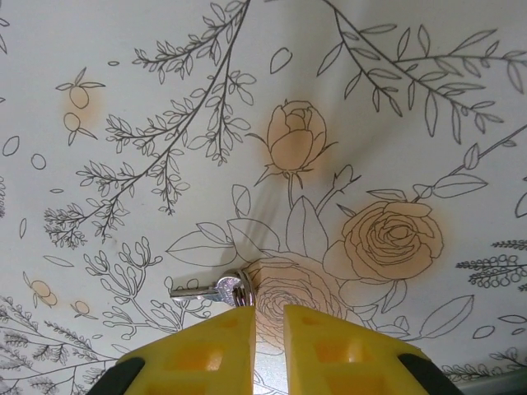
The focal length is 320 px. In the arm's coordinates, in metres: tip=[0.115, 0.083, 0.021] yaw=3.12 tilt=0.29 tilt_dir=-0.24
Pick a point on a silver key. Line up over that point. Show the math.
Silver key: pixel (205, 289)
Spot straight below the gripper: (281, 289)
Gap right in the image ≈ -0.028 m
Gap up in the image ≈ -0.005 m
Image right, in the arm's axes = (cos(yaw), sin(yaw)) = (cos(3.12), sin(3.12)) = (-1.000, 0.022)
Image up, in the arm's axes = (-sin(yaw), cos(yaw)) = (-0.022, -1.000)
Move = gap right × image right + gap up × image up = -0.028 × (-1.000, 0.022) + (-0.005) × (-0.022, -1.000) = (0.028, 0.004) m
Target = tip + move = (0.115, 0.083) + (0.028, 0.004) = (0.143, 0.087) m
Distance to move = √(0.028² + 0.004²) = 0.028 m
Lined up before moving (within 0.02 m)? 0.028 ≥ 0.02, so no
